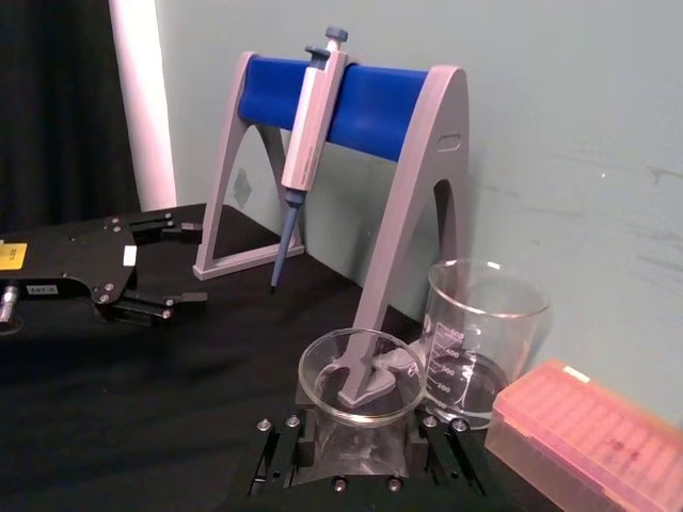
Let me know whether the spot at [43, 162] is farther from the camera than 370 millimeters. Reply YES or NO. YES
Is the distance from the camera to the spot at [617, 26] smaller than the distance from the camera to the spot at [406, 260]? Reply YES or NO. YES
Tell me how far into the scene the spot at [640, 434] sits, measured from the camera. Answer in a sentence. In camera coordinates, the spot at [640, 434] has a depth of 290 millimeters.
